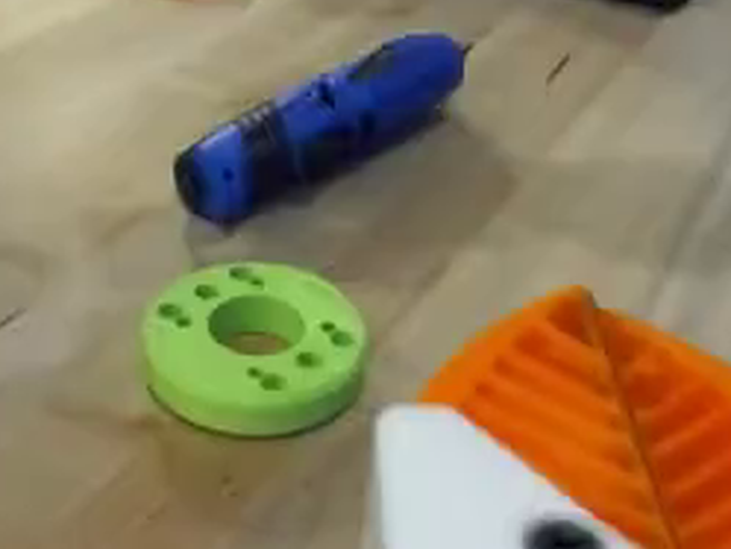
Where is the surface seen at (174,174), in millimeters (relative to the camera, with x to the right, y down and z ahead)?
(-91, -48, 507)

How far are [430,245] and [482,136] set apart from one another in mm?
119

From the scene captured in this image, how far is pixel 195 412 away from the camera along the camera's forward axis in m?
0.394

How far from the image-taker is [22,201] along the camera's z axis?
513 millimetres

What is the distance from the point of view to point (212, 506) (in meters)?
0.370

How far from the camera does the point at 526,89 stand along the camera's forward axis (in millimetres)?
665

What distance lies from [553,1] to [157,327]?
489 millimetres

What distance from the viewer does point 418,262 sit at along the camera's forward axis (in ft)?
1.647

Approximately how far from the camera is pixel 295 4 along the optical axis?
2.438ft

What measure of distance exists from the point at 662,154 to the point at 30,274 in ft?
1.160

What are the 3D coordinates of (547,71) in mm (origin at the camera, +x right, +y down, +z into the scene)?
(115, -129, 688)

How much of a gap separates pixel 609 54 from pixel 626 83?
0.136 ft

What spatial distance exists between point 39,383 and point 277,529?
0.382ft

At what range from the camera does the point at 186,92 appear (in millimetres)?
621

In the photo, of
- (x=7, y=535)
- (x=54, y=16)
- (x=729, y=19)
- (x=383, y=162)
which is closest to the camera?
(x=7, y=535)

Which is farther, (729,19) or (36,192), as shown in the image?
(729,19)

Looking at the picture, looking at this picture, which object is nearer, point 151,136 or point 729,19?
point 151,136

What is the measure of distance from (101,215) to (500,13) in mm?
369

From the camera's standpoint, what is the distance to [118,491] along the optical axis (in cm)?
37.1

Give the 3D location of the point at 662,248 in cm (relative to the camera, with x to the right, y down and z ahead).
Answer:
(14.5, -1.3, 53.1)

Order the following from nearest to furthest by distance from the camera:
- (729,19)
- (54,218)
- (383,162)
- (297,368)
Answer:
(297,368), (54,218), (383,162), (729,19)

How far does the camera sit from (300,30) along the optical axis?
70.6 cm

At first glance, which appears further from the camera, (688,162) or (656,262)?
(688,162)
